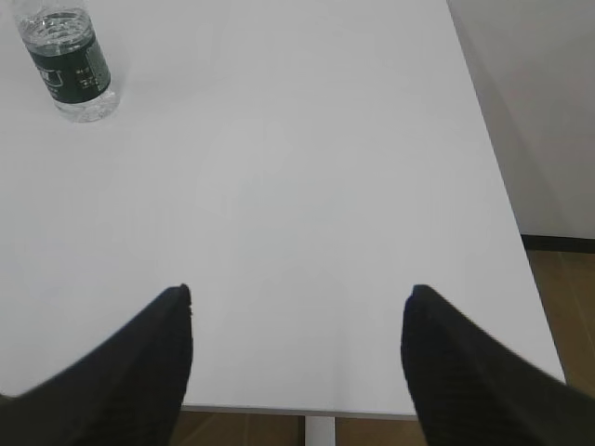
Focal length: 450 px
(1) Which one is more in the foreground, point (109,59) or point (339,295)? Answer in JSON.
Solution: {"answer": "point (339,295)"}
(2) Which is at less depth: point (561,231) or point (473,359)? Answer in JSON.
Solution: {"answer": "point (473,359)"}
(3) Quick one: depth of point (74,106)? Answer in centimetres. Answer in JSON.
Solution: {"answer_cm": 43.8}
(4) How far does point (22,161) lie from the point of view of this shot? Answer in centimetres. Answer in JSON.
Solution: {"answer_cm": 42.6}
